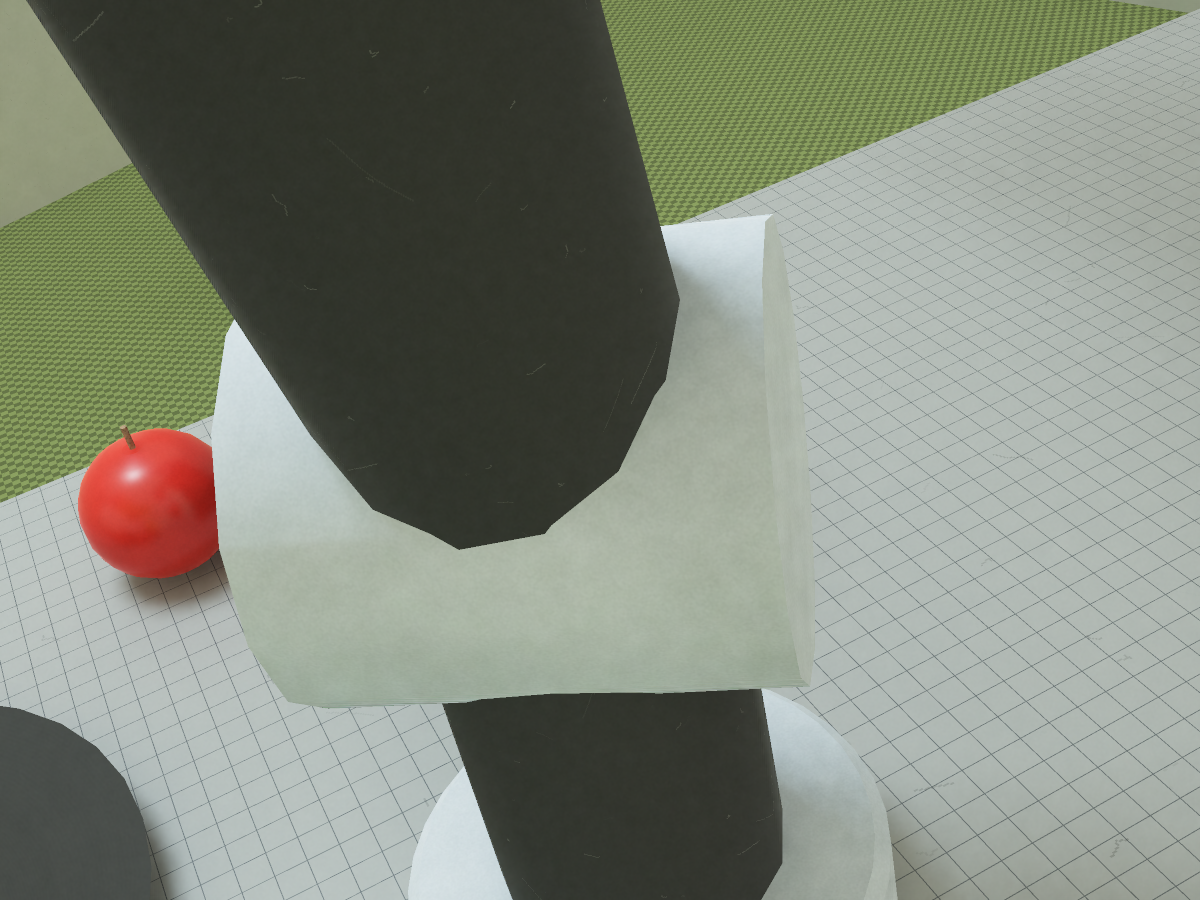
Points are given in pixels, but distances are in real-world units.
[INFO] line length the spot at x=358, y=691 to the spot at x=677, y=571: 80 mm
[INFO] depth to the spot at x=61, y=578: 626 mm
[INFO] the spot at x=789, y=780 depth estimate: 427 mm
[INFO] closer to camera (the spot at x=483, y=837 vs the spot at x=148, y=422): The spot at x=483, y=837
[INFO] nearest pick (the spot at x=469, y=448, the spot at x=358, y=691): The spot at x=469, y=448
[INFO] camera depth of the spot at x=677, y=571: 290 mm
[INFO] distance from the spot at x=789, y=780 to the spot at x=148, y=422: 1754 mm
